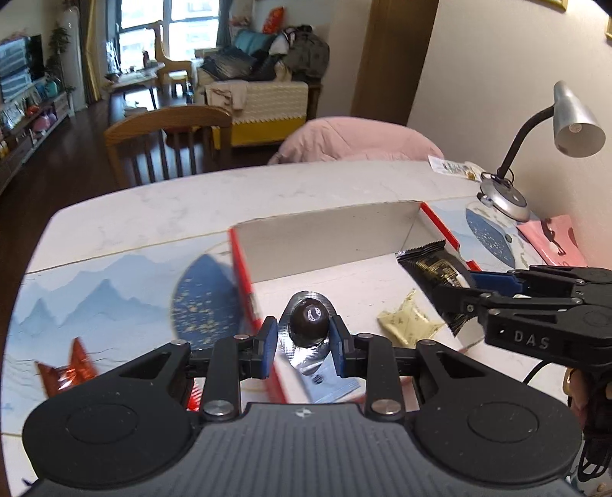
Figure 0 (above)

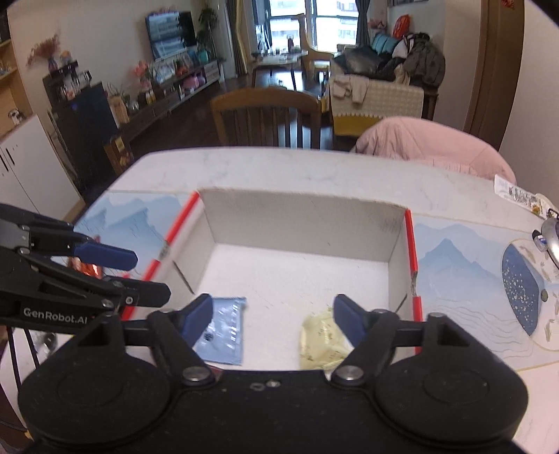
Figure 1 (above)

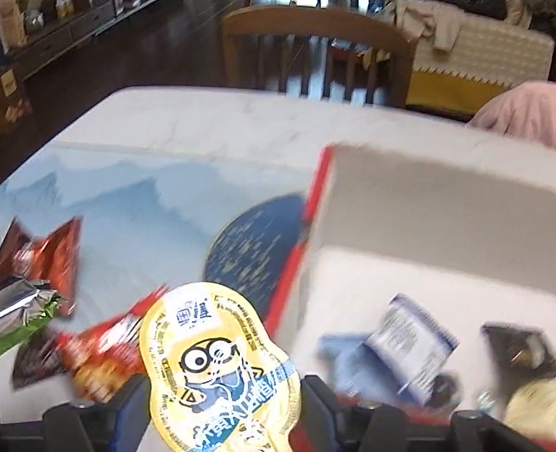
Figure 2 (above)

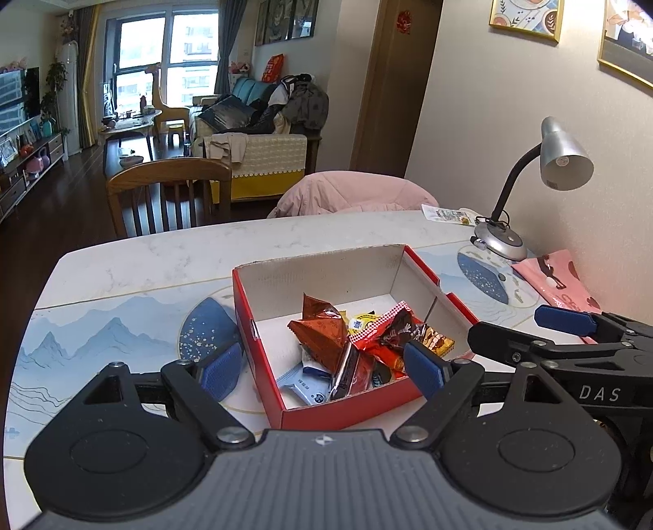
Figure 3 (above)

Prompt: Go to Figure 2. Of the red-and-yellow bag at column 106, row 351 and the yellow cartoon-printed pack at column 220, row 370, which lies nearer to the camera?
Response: the yellow cartoon-printed pack

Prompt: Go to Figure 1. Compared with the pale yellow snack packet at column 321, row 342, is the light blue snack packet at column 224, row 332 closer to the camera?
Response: nope

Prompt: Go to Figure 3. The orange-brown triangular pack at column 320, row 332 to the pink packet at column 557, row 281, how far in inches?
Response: 28.0 inches

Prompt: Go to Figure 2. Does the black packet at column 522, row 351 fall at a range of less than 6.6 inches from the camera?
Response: nope

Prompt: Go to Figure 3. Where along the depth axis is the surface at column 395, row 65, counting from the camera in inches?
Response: 76.6 inches

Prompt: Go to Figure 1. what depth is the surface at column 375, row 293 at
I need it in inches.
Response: 12.7 inches

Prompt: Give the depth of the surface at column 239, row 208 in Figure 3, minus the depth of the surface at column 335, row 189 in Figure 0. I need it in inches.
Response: 60.1 inches

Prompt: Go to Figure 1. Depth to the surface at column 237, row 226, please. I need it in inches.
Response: 14.7 inches

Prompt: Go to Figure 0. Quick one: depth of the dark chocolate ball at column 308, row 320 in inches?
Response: 5.8 inches

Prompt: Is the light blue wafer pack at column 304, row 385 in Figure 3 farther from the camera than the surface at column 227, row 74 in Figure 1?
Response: nope

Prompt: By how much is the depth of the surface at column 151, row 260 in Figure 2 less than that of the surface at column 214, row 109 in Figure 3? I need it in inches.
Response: 72.2 inches

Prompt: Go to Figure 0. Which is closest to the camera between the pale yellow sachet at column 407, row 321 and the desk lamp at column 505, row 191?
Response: the pale yellow sachet

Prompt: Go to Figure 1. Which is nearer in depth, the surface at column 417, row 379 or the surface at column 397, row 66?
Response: the surface at column 417, row 379

